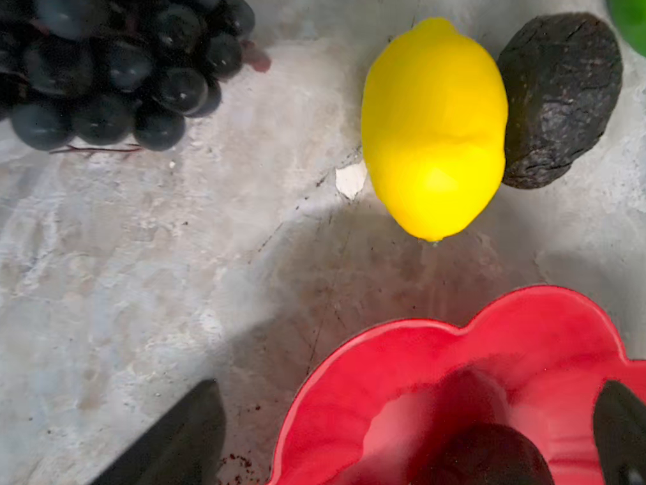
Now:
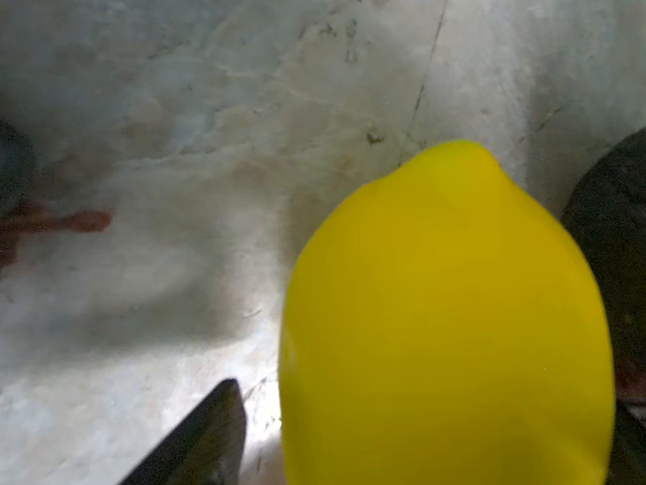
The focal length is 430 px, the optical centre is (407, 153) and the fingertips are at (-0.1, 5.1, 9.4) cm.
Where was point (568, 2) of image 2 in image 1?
out of view
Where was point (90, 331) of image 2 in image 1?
[255, 124]
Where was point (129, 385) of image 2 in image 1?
[270, 157]
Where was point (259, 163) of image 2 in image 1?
[337, 47]
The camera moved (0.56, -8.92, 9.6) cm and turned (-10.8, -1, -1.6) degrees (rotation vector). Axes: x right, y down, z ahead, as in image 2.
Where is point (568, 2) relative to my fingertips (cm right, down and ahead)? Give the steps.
In image 1: out of view, so can't triangulate
Estimated depth ≈ 11.3 cm
Right of the camera ≈ 4.2 cm
Down from the camera ≈ -3.7 cm
Offset = (right, down, depth) − fingertips = (4.2, -3.7, 11.3) − (-0.1, 5.1, 9.4) = (4.3, -8.8, 1.9) cm
Would closing now pinch that exact spot? no
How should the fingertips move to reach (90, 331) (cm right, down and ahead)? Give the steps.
In image 1: (255, 124)
Lens distortion: small
Without the rotation = (255, 124) rotated by (10.8, 1, 1.6) degrees = (261, 37)
Shift in y = 37 − 331 = -294 px
Pixels from centre = 37 − 153 = -116 px
Depth = (focal length × move down − pixels from centre × move ahead) ÷ shift = (430 × (-8.92) − (-116) × 9.6) ÷ (-294) = (-3835.6 − (-1113.6)) ÷ (-294) = -2722 ÷ (-294) = 9.3 cm
Right of the camera ≈ -6.9 cm
Down from the camera ≈ 3.6 cm
Offset = (right, down, depth) − fingertips = (-6.9, 3.6, 9.3) − (-0.1, 5.1, 9.4) = (-6.8, -1.5, -0.1) cm
Would closing now pinch that exact spot? no
